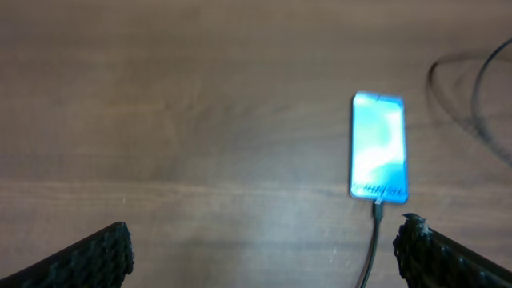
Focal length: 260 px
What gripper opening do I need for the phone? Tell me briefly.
About 77 mm across.
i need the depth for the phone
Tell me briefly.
The camera is 345 mm from the phone.
